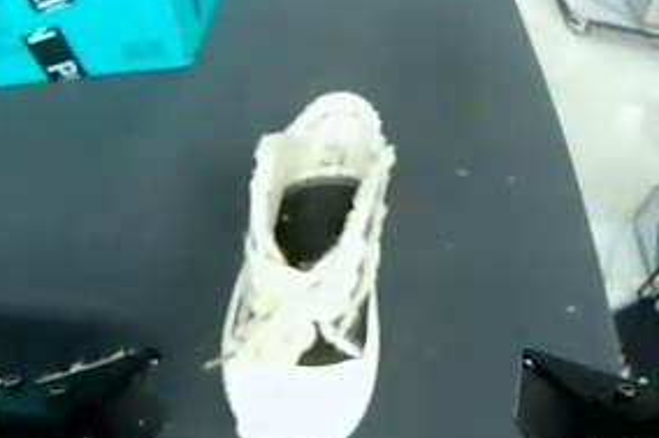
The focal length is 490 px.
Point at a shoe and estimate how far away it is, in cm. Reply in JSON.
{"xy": [302, 332], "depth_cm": 26.0}
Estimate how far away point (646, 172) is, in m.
1.34
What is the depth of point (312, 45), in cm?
51.4
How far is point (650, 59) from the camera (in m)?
1.70
